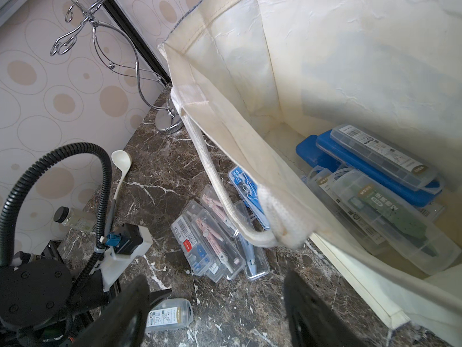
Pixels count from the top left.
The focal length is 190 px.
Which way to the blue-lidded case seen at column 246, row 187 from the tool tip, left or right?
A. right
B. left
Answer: A
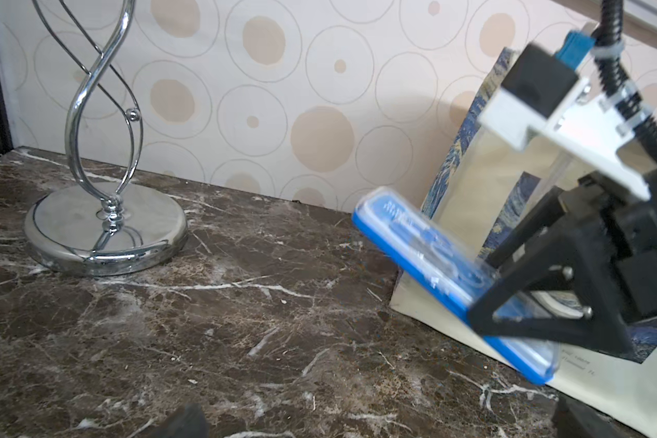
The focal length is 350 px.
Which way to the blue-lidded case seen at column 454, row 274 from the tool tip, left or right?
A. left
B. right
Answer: B
